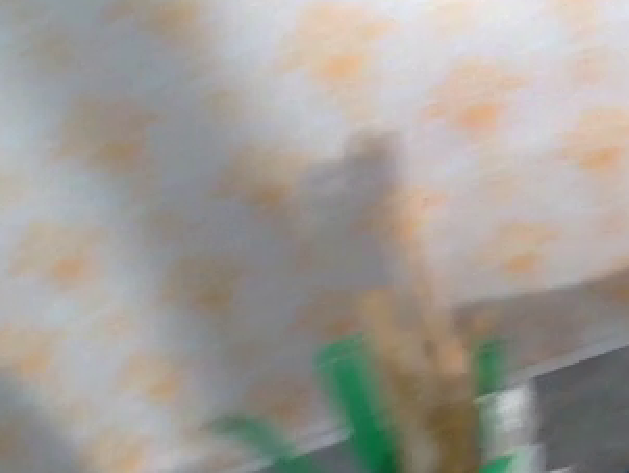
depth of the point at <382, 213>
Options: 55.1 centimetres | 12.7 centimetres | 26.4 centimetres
55.1 centimetres

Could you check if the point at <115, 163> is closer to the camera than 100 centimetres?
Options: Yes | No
Yes

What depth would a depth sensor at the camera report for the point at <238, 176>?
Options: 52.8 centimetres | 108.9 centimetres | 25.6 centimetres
52.8 centimetres

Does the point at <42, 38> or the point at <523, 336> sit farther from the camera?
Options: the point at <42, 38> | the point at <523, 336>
the point at <523, 336>

